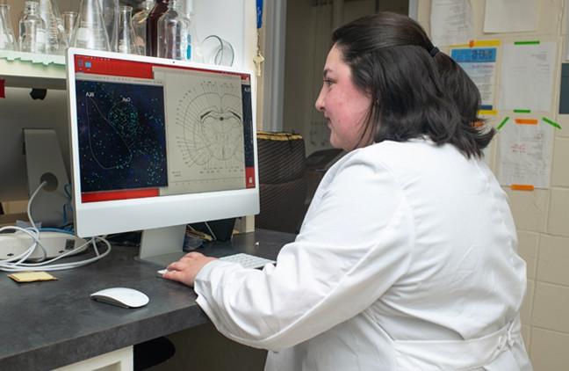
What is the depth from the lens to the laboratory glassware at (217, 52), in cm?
167.9
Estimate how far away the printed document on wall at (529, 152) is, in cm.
218.0
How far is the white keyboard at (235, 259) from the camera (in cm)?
131.1
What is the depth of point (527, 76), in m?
2.15
